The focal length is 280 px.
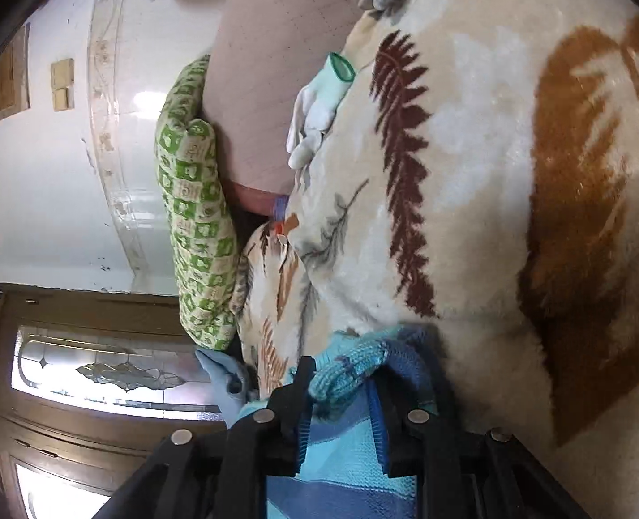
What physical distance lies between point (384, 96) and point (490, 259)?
152mm

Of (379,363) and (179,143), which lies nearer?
(379,363)

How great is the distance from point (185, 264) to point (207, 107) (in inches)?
12.19

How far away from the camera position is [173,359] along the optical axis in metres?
1.100

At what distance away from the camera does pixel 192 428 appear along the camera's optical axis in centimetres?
94.2

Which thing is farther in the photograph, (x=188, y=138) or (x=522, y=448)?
(x=188, y=138)

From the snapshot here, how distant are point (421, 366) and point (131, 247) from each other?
1.292 m

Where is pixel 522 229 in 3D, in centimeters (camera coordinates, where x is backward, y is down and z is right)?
(-8.0, -1.3, 7.3)

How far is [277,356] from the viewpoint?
1.314ft

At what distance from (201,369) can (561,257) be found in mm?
1330

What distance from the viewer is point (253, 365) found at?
596 millimetres

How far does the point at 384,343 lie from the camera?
102 millimetres

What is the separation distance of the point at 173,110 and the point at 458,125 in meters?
0.426

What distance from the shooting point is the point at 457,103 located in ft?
0.368

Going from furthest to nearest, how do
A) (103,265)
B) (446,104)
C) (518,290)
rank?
(103,265), (446,104), (518,290)

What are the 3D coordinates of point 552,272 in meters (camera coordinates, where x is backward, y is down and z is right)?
(-0.065, 0.002, 0.075)

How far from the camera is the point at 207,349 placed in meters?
0.664

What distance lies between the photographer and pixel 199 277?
1.728 ft

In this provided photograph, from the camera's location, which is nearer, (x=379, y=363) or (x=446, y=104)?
(x=379, y=363)

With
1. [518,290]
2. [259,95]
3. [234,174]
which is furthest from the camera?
[234,174]

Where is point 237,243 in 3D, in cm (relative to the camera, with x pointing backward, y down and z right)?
(-54.4, -3.5, -16.7)

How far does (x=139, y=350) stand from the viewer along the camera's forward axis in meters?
1.058

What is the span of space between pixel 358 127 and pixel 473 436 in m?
0.231
